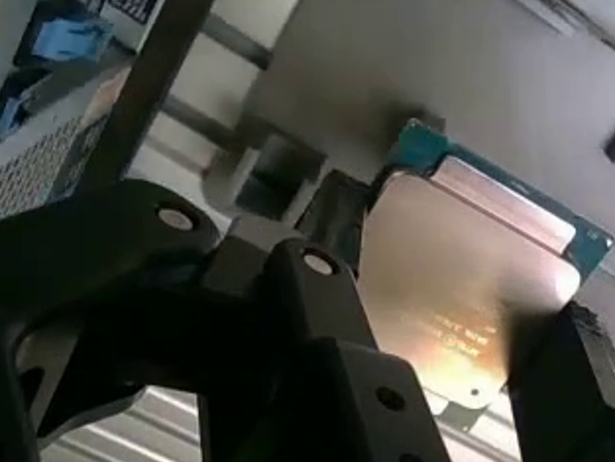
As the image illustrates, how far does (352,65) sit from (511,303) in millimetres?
211

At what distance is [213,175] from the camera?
36.1 centimetres

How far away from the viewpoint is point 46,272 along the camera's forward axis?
0.090 metres

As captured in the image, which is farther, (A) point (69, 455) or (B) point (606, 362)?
(A) point (69, 455)

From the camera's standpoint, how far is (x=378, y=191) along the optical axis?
0.136m

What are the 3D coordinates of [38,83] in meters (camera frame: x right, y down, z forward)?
(-0.066, -0.036, 0.211)

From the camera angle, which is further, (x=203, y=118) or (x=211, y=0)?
(x=203, y=118)

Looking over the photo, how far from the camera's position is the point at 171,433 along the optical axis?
0.427 meters

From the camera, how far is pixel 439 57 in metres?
0.328

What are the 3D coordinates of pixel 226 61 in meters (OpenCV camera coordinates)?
(-0.033, -0.071, 0.345)

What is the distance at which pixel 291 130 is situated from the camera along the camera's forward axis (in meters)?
0.348

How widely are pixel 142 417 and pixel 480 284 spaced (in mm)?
321

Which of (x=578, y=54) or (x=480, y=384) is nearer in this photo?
(x=480, y=384)

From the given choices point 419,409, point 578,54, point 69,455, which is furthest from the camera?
point 69,455

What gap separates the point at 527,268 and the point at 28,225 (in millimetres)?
83

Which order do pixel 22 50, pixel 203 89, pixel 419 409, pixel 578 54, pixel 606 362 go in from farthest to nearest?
pixel 203 89, pixel 578 54, pixel 22 50, pixel 606 362, pixel 419 409

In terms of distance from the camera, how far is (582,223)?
0.444ft

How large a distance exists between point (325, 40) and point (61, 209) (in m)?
0.245

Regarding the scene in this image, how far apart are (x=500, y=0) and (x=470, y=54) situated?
24 millimetres

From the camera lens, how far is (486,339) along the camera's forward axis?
0.145m

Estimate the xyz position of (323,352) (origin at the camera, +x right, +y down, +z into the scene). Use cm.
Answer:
(0.2, 1.4, 8.9)

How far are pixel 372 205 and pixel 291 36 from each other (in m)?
0.212

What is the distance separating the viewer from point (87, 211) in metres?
0.104
